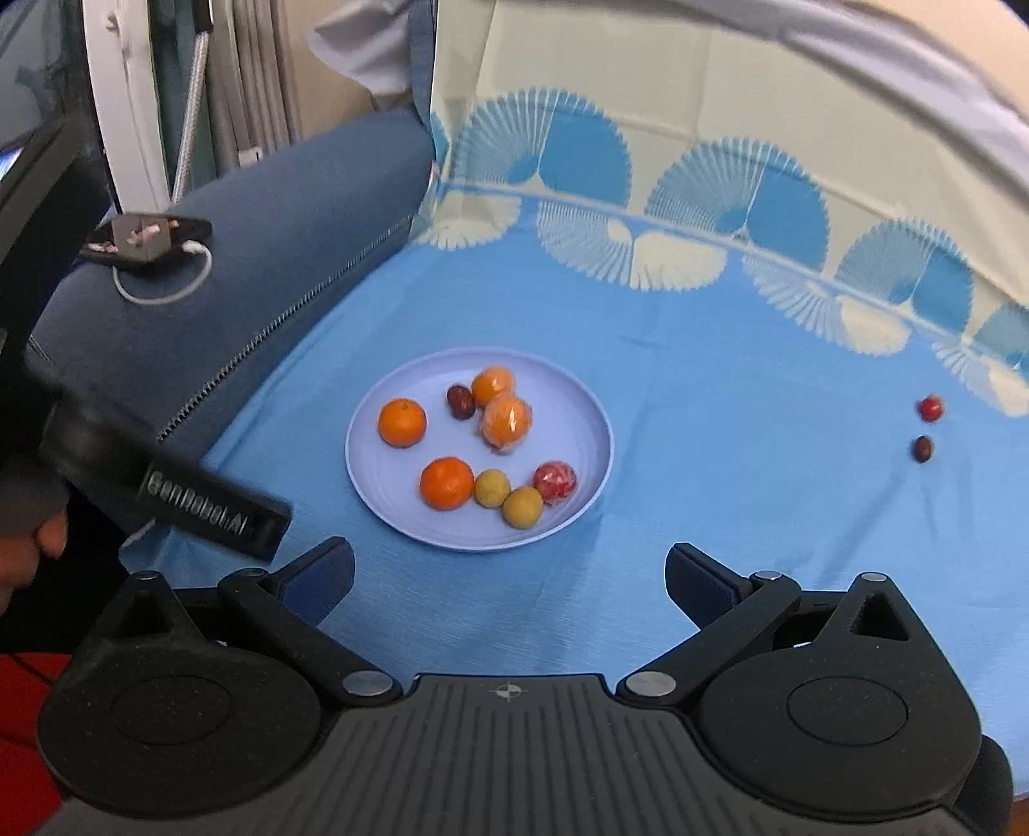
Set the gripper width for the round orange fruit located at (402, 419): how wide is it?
3.9 centimetres

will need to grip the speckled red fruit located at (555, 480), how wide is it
2.8 centimetres

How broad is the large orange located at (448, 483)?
3.9 centimetres

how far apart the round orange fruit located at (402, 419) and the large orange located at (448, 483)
7.2 centimetres

